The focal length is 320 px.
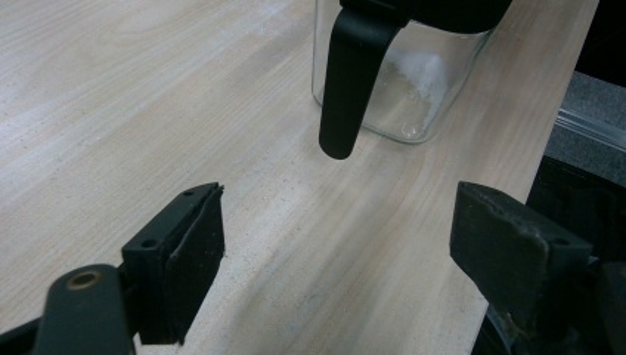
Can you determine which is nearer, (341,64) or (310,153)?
(341,64)

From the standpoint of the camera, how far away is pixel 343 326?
123 mm

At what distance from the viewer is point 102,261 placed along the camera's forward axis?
0.131 metres

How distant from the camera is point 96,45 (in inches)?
7.96

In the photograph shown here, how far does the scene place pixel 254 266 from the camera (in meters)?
0.134

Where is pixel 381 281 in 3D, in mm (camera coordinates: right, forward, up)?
(28, 133, -43)

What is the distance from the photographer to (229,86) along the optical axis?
189 mm

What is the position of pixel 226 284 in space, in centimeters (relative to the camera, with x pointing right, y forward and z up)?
(-3.5, 12.9, -4.3)

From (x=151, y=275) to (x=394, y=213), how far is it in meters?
0.112

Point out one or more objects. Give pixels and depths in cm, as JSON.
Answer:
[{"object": "jar", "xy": [412, 89], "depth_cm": 14.1}, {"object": "black clasp", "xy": [352, 82], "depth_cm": 10.9}]

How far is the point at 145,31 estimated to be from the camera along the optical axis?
212 millimetres

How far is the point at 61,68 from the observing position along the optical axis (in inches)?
7.46

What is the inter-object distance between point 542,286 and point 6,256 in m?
0.184

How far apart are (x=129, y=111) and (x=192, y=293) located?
0.457ft

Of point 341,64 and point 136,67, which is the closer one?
point 341,64

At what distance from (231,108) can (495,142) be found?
0.147 meters

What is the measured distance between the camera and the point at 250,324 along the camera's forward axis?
0.400ft

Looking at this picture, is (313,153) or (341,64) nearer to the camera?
(341,64)
